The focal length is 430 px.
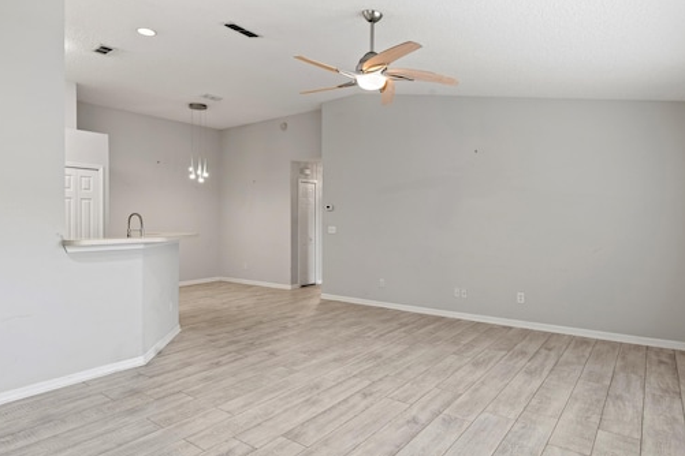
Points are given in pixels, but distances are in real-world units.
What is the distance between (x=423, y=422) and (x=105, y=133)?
7.11 metres

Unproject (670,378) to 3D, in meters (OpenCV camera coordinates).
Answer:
(2.86, 1.31, 3.65)

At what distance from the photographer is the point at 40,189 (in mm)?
3284

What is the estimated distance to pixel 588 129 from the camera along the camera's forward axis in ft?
16.1

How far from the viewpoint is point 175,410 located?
2993 mm

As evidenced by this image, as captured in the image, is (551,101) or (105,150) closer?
(551,101)

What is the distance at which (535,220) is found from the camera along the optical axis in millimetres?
5222

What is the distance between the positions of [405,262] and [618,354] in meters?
2.82

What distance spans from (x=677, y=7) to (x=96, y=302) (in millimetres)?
4708

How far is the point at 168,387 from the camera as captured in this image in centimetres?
339

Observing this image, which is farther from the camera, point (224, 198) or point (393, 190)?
point (224, 198)

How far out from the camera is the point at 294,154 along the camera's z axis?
804 centimetres

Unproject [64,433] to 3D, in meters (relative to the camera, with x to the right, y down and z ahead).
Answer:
(-1.69, 1.25, 2.67)

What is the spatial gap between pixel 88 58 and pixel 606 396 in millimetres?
6266

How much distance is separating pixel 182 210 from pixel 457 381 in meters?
6.65

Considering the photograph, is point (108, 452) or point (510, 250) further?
point (510, 250)

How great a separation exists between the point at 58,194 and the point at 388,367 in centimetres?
309

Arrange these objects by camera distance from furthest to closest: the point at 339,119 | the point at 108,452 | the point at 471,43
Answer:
the point at 339,119 > the point at 471,43 > the point at 108,452

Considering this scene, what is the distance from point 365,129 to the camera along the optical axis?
6590mm

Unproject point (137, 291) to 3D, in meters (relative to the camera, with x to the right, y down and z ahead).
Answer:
(-1.81, 0.56, 3.84)

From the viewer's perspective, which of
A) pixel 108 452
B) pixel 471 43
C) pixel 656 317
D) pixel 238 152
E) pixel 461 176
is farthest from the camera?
pixel 238 152

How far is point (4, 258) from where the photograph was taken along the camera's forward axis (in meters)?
3.09

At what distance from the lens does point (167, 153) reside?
8.25m
